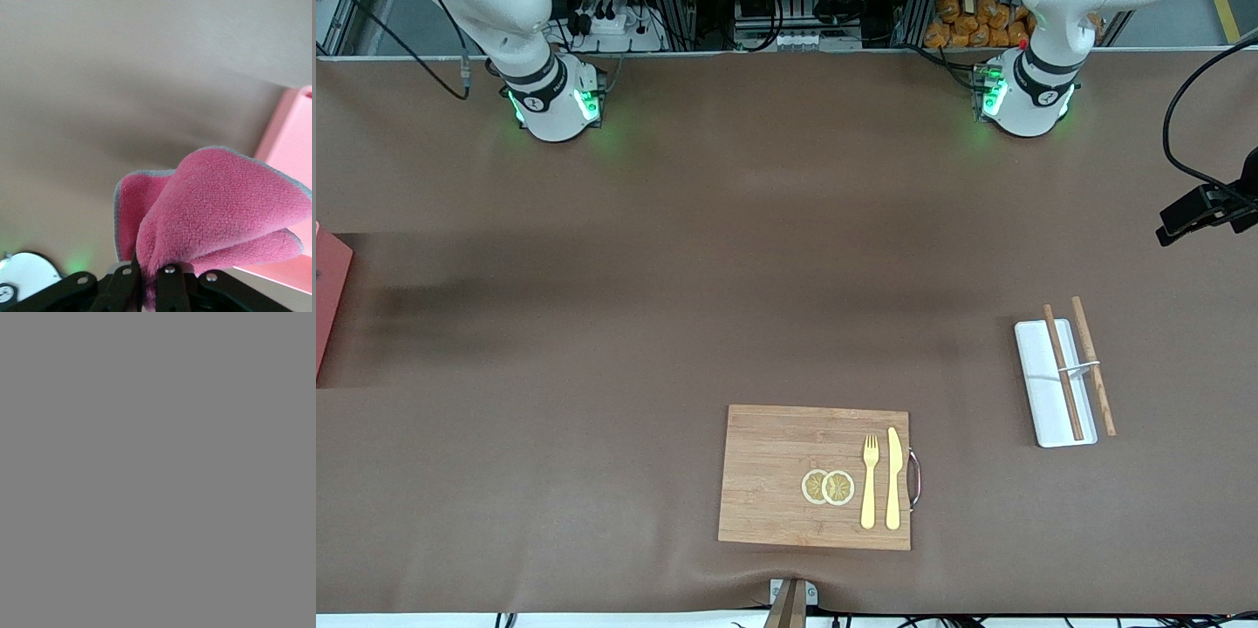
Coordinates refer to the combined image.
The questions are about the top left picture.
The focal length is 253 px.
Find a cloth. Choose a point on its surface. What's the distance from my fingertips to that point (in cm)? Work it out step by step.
Where the fingertips would meet: pixel (155, 248), depth: about 16.4 cm
Cloth: pixel (222, 202), depth: about 13.8 cm
Forward = object depth - fingertip depth = 13.8 - 16.4 = -2.6 cm
Right of the fingertips: about 3.9 cm
Down from the fingertips: about -3.5 cm
Distance = sqrt(forward^2 + right^2 + down^2) = sqrt((-2.6)^2 + 3.9^2 + (-3.5)^2) = 5.8 cm
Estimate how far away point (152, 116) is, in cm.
47.2
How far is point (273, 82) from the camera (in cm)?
42.2
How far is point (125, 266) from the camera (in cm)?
12.0
